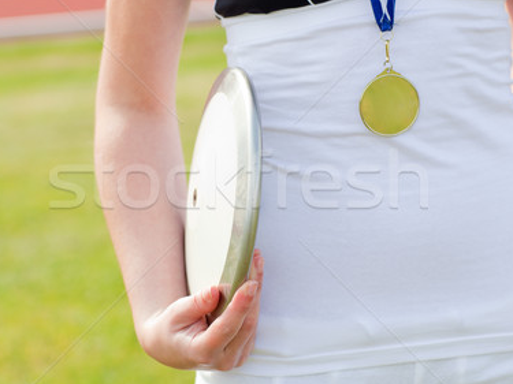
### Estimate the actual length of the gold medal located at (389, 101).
My estimate is 76 millimeters.

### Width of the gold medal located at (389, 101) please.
The gold medal located at (389, 101): about 45 millimeters.

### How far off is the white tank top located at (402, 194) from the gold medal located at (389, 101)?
Around 75 millimeters, point to point.

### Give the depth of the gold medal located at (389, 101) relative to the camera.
Depth: 1129 millimeters.

